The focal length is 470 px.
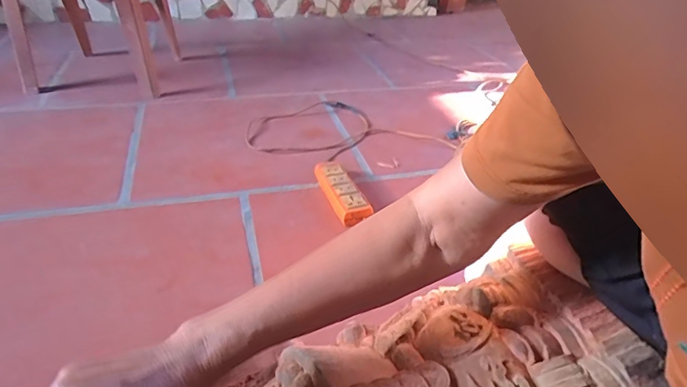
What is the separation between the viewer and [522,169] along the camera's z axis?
1.011 feet

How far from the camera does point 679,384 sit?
298 mm

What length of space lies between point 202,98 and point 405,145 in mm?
650

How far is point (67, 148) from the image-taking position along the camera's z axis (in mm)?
1140

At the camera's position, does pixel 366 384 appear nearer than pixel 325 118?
Yes

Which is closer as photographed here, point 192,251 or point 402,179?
point 192,251

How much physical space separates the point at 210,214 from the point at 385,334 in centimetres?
55.8

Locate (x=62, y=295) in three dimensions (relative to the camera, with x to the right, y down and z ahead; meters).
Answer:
(-0.427, 0.155, 0.710)

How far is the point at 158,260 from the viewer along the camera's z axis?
2.631 feet

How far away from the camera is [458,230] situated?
1.225 feet

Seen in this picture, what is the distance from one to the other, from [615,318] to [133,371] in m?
0.41

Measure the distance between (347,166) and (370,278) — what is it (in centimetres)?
73.8

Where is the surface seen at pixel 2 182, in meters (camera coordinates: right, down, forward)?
(-0.743, -0.024, 1.021)

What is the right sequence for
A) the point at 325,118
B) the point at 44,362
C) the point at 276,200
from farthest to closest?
the point at 325,118 > the point at 276,200 > the point at 44,362

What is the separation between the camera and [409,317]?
1.542 ft

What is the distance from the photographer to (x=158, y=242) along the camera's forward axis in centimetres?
84.1

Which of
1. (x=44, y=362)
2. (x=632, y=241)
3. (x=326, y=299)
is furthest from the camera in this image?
(x=44, y=362)

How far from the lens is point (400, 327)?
46.1 cm

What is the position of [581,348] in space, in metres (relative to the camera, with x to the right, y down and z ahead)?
(0.215, 0.140, 0.424)

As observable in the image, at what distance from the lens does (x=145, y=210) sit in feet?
2.99

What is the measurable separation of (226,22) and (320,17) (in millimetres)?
442

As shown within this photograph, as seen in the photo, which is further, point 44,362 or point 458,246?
point 44,362

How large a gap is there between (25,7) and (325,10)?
4.077 feet
